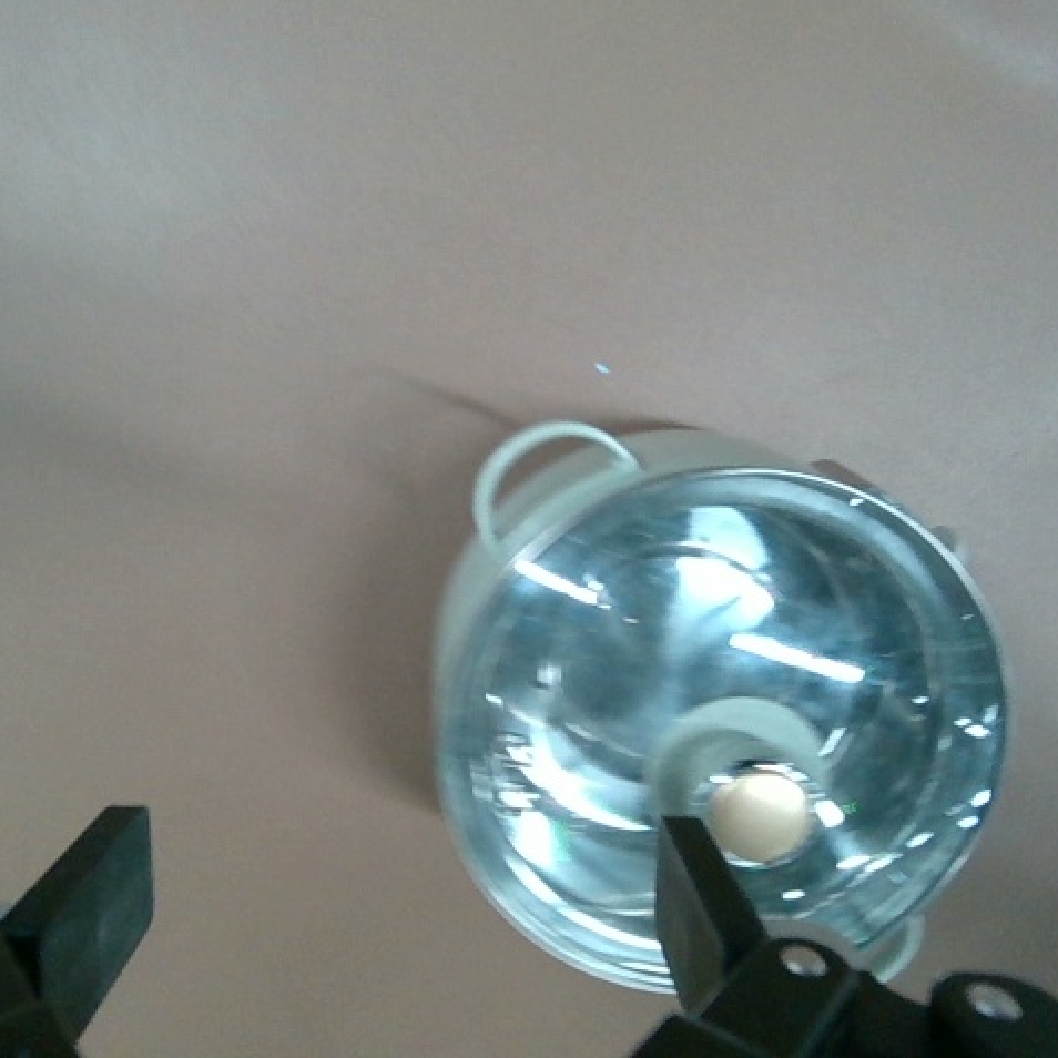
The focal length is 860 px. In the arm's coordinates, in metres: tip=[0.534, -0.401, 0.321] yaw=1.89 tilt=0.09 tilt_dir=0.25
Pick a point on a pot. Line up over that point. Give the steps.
Pot: pixel (509, 662)
Going straight down, the gripper lands at: (444, 544)
Error right in the image ~ 0.029 m
Error up in the image ~ -0.032 m
Image right, in the arm's axes = (cos(yaw), sin(yaw)) = (cos(1.89), sin(1.89)) = (-0.314, 0.949)
Image up, in the arm's axes = (-sin(yaw), cos(yaw)) = (-0.949, -0.314)
Move = error right * image right + error up * image up = 0.029 * (-0.314, 0.949) + (-0.032) * (-0.949, -0.314) = (0.021, 0.038) m
Goal = tip + move = (0.534, -0.401) + (0.021, 0.038) = (0.555, -0.363) m
Length of the move = sqrt(0.021**2 + 0.038**2) = 0.043 m
Already lined up (within 0.02 m)? 0.043 >= 0.02, so no
